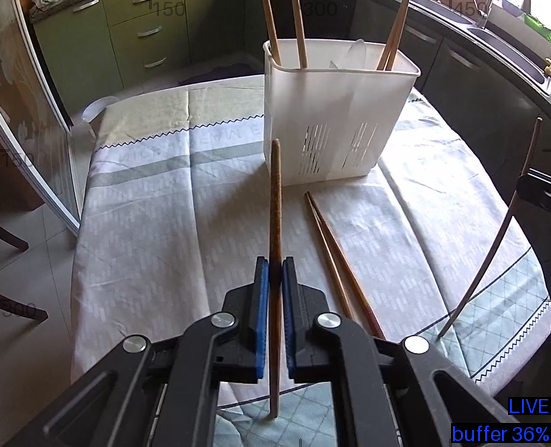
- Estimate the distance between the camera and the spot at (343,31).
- Approximately 979 mm.
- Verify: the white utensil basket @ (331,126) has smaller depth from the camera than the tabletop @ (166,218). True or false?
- True.
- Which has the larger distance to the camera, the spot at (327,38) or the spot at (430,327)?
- My answer is the spot at (327,38).
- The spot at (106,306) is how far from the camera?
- It's roughly 242 mm from the lens.
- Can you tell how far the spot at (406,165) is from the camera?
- It's about 364 mm away.
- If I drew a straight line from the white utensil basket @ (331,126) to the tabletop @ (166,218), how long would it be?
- approx 201 mm
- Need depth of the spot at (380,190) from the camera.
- It's roughly 337 mm from the lens.
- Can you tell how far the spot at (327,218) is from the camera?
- Estimated at 312 mm.
